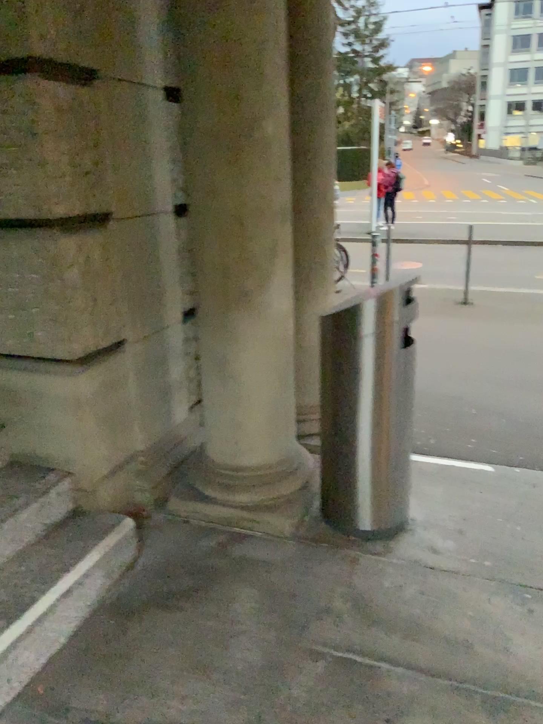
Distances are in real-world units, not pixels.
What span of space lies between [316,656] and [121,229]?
5.49 feet

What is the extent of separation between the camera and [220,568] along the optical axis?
225 cm

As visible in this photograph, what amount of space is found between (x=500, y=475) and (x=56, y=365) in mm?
2111

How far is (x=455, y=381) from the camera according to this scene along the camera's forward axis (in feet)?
15.2

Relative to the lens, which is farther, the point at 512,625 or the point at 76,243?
the point at 76,243

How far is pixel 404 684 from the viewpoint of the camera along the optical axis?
1726 millimetres

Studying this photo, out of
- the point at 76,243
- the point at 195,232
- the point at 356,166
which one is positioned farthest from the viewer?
the point at 356,166

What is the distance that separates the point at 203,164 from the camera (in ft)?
7.27

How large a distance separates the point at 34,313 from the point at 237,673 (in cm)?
142

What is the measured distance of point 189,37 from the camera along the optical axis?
2.18m

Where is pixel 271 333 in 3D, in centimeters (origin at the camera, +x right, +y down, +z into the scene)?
(0, -8, 236)

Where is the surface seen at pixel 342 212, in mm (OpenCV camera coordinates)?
(349, -689, 2914)

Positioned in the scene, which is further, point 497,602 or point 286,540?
point 286,540

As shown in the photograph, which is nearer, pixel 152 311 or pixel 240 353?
pixel 240 353

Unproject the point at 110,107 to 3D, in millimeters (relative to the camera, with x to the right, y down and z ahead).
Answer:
(-592, -912, 2219)

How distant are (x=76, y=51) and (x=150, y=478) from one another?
5.57ft

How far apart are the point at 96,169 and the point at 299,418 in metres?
1.28

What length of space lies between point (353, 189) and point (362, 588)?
183 cm

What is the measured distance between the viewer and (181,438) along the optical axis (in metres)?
2.84

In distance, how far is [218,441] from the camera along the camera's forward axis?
101 inches

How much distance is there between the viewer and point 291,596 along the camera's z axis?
210 cm

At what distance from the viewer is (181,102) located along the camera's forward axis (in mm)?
2523

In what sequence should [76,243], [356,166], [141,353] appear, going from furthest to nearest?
[356,166] → [141,353] → [76,243]
